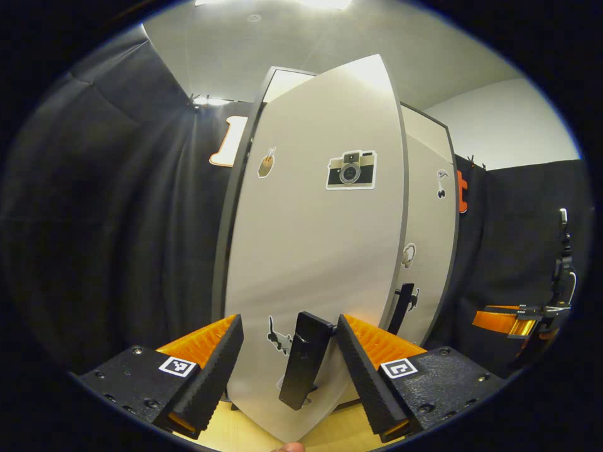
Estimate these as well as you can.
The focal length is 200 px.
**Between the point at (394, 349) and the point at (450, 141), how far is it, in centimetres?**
Approx. 66.6 cm.

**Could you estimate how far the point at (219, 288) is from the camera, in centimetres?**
Approx. 26.8 cm.

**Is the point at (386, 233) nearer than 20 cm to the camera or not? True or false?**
True.

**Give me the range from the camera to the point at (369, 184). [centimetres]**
Approx. 14.4 cm.

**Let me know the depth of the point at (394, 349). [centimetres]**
Approx. 8.0 cm.

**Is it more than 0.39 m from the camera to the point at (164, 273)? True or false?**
True.

